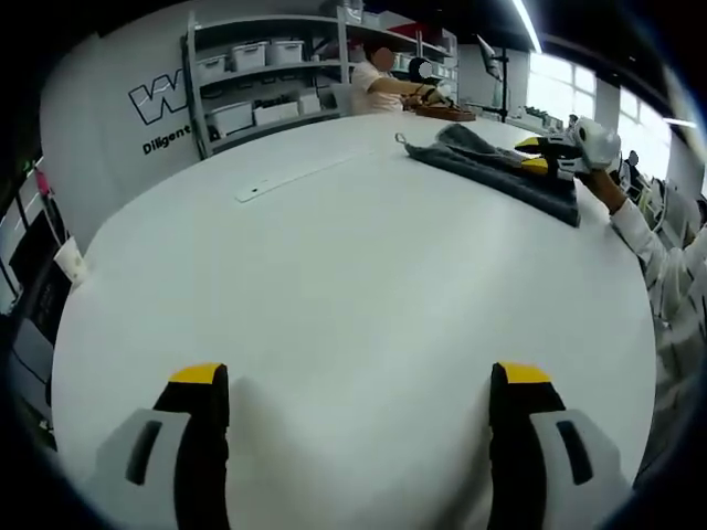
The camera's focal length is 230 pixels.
**Question:** how far is the brown basket seen at 447,112 from the person seen at 375,83 in real life
a: 41.1 inches b: 89.3 inches c: 8.7 inches d: 18.9 inches
**Answer:** d

**Question:** Is the person seen at 375,83 or the spot at pixel 485,432 the nearer one?
a: the person seen at 375,83 b: the spot at pixel 485,432
**Answer:** b

**Question:** Distance of the brown basket seen at 447,112 from the lens?
a: 36.9 inches b: 20.5 inches
**Answer:** a

